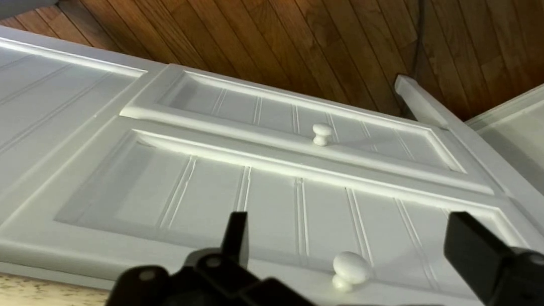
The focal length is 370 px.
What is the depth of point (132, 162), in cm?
35.5
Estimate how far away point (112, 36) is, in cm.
102.7
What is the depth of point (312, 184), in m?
0.397
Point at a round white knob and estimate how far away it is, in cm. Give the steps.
Pixel: (351, 268)
Edges: (332, 280), (364, 259)
Size in the image = sqrt((364 - 332)^2 + (280 - 259)^2) = 38 px
Real size: about 2.7 cm
Distance = focal length * real size / size in the image = 370 * 2.7 / 38 = 26.3 cm
